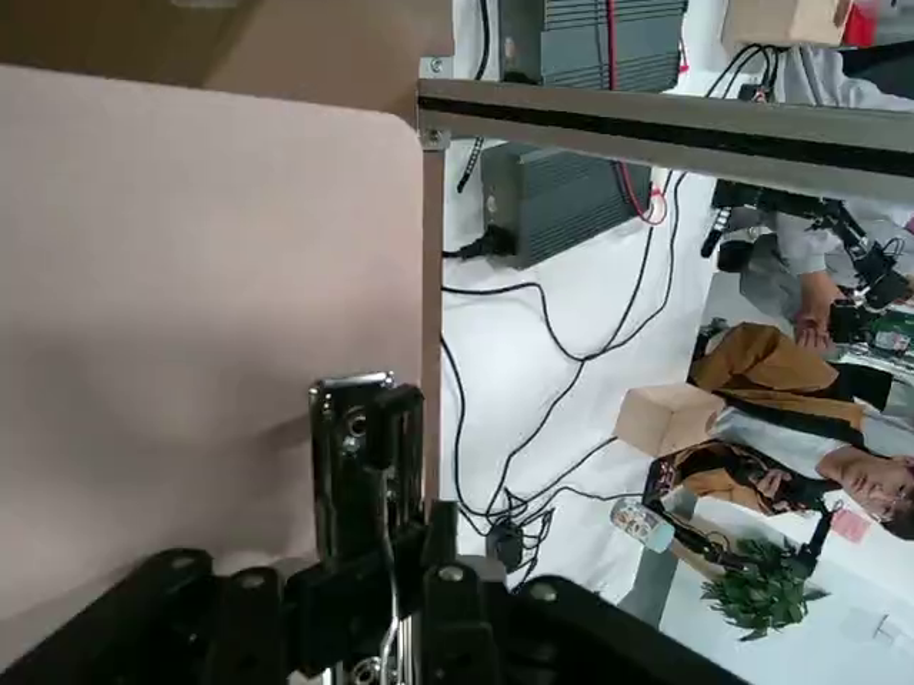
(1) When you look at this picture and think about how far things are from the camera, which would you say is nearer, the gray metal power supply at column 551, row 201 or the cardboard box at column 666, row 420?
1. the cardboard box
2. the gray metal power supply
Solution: 2
